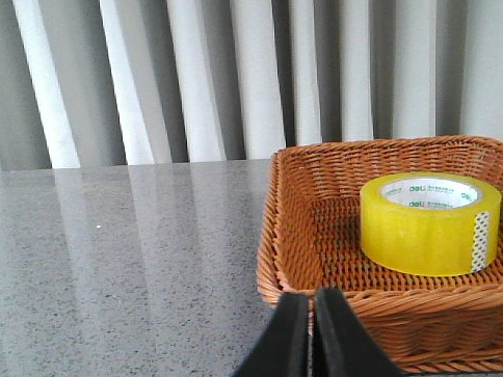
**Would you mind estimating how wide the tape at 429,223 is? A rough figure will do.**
around 11 centimeters

